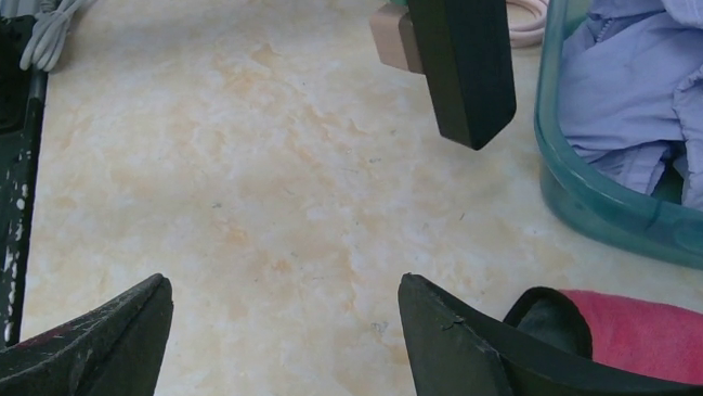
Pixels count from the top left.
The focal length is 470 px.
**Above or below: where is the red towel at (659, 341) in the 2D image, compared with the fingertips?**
Below

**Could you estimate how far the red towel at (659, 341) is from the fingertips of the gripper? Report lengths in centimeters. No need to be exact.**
Around 27cm

